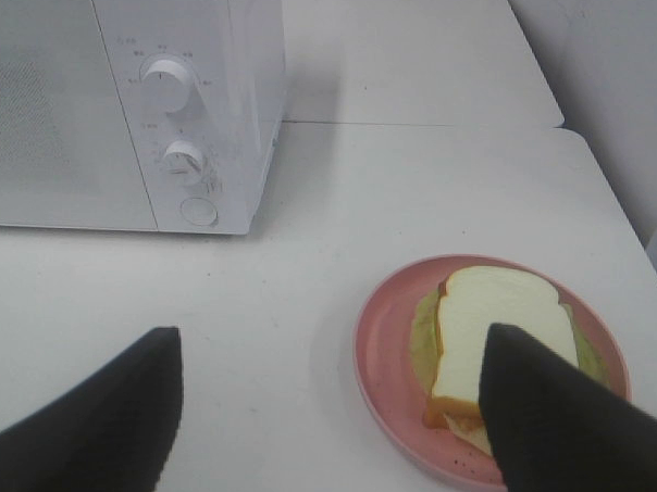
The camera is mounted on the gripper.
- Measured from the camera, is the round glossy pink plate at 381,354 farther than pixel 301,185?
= no
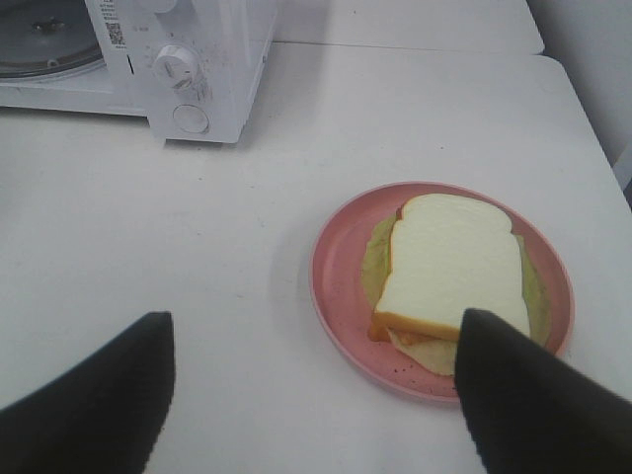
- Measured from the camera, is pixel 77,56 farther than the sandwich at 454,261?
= yes
